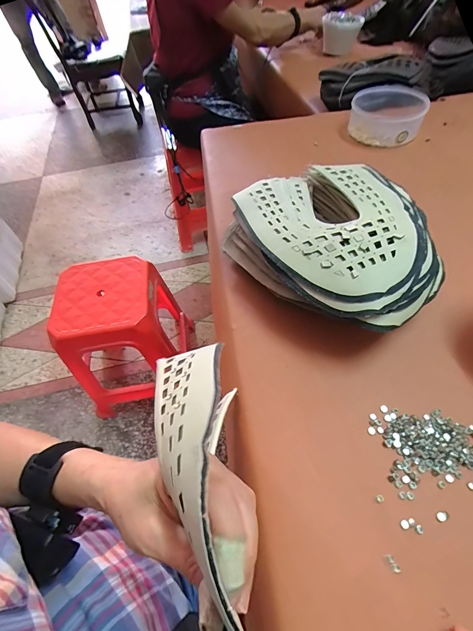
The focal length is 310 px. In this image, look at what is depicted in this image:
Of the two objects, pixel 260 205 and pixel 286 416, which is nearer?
pixel 286 416

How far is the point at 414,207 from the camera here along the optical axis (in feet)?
1.195

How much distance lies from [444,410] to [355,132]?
0.558 metres

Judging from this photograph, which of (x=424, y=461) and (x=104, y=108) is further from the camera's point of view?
(x=104, y=108)

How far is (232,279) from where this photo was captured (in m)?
0.447

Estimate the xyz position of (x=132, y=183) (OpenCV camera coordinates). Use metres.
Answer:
(-0.616, -0.786, 1.850)

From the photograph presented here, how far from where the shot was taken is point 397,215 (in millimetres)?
348

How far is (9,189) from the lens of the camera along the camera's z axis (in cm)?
205.3

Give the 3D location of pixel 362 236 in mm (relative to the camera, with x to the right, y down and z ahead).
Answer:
(134, -84, 332)

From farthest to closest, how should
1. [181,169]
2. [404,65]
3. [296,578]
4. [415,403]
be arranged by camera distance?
[181,169]
[404,65]
[415,403]
[296,578]

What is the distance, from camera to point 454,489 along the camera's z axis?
0.282m

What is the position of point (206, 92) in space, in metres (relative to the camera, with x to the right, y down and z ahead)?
(-0.099, -0.737, 1.028)

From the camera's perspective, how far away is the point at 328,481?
29.8cm

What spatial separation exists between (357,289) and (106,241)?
64.59 inches

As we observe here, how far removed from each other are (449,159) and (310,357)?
52.3 centimetres

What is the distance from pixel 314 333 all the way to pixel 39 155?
8.635 ft

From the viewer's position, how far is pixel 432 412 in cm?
32.1

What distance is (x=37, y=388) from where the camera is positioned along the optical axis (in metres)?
1.279

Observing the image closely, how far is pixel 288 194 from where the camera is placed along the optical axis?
41.0 centimetres

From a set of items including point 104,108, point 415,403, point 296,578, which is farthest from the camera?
point 104,108

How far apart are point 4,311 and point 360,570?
5.926 ft

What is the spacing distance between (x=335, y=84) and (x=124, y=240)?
1.282 metres

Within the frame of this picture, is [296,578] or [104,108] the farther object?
[104,108]
